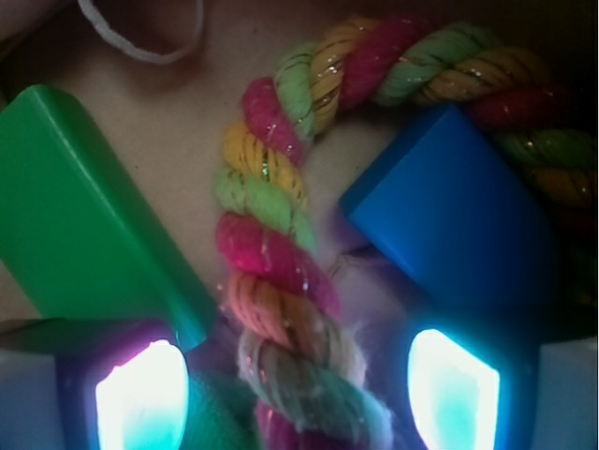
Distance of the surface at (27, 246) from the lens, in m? 0.060 m
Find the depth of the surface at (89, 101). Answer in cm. 7.4 cm
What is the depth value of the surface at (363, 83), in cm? 6.2 cm
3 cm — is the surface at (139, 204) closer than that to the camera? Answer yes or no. no
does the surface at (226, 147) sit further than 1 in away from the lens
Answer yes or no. yes
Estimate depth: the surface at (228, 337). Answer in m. 0.079 m
